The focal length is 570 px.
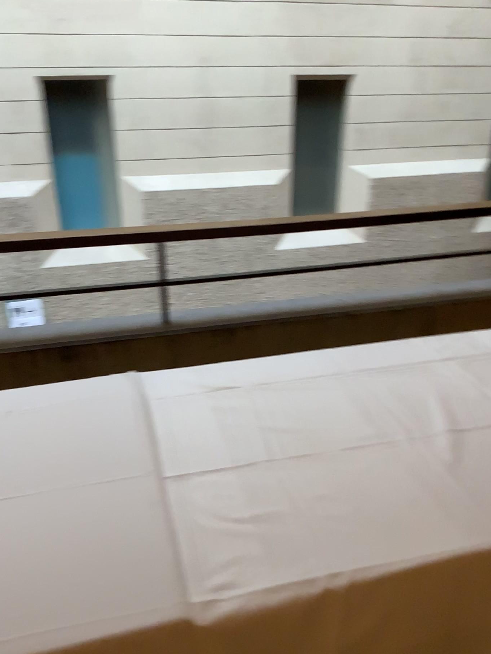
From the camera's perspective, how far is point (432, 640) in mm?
1110

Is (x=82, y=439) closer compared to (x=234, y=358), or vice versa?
(x=82, y=439)

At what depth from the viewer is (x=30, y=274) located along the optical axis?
93.0 inches

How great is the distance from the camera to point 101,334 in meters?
2.51

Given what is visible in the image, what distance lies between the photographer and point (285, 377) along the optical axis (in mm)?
1629

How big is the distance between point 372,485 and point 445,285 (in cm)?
201

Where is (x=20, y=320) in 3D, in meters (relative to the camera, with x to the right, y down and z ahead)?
(-0.95, -0.03, 2.42)

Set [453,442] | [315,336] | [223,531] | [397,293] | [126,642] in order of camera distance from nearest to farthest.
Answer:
[126,642] < [223,531] < [453,442] < [315,336] < [397,293]

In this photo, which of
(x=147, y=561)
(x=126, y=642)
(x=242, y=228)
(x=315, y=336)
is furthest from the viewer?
(x=315, y=336)

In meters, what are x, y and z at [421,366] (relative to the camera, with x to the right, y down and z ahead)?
(0.52, 0.12, 1.69)

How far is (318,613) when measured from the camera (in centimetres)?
99

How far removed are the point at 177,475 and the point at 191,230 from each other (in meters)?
1.46

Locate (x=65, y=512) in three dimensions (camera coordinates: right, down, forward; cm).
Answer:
(-35, 36, 112)

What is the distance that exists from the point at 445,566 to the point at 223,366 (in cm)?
84

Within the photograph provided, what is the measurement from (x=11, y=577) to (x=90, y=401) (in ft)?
1.89

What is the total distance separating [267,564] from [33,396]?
0.84m

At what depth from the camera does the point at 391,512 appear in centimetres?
113

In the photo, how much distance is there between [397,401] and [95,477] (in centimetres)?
78

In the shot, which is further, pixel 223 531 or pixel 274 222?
pixel 274 222

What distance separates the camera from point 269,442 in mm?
1346

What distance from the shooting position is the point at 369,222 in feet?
8.84

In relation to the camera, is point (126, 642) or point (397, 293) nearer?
point (126, 642)

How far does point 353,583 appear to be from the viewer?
98 centimetres
